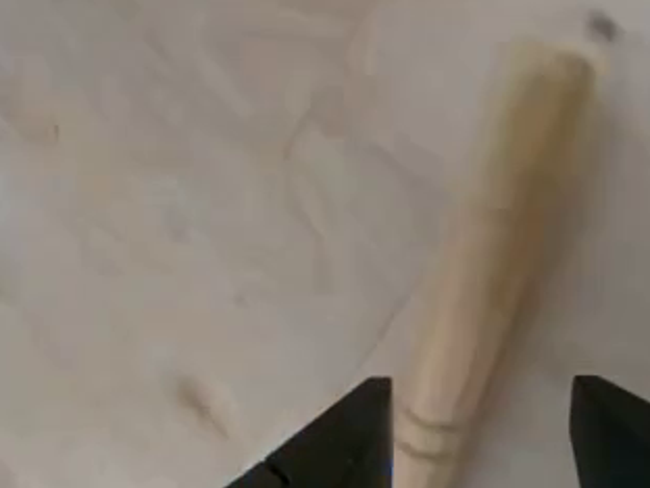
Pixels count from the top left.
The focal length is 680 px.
Depth to the wooden handle at pixel (x=486, y=284), please. Give it in cm. Round it. It's roughly 13 cm from the lens.
Depth of the point at (x=140, y=399) from the viewer in cm? Round it. 19 cm or so.
Would you say the point at (x=9, y=61) lies more than 10 cm from where the camera is? yes
How far off is the wooden handle at pixel (x=486, y=284) from the point at (x=140, y=399) in cm? Round it. It's about 11 cm.
